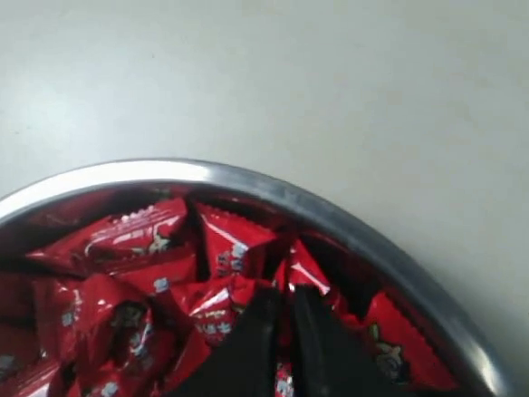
To slide the red candy at pixel (405, 358) toward the centre of the photo, which side of it should I push, left or right?

Right.

Which border of the frame, right or left, lies furthest from the red candy at pixel (405, 358)?

Left.

